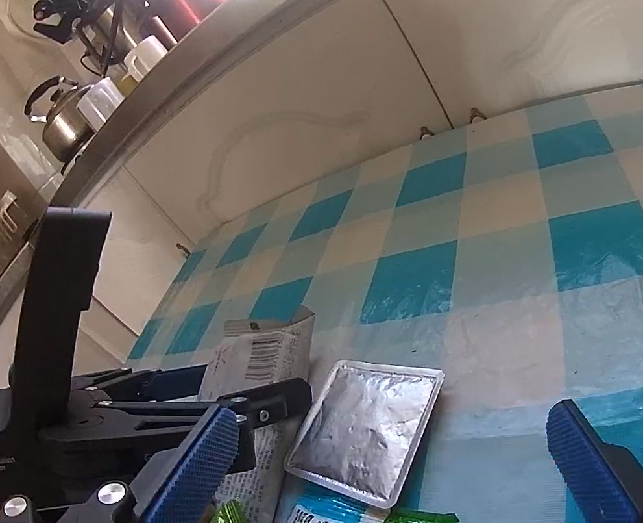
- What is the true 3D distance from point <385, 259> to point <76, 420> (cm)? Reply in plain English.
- Looks like 19.8 cm.
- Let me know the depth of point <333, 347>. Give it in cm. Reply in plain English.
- Looks like 22.1 cm.
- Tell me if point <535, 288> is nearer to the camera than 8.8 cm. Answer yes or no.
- No.
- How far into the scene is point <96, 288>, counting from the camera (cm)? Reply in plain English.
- 77.6 cm from the camera.
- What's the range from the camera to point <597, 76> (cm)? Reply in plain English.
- Maybe 26.3 cm.
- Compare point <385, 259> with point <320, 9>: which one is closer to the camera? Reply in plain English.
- It's point <385, 259>.
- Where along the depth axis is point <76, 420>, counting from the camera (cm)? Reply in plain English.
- 11.8 cm.
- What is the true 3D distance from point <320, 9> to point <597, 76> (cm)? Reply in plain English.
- About 25.1 cm.
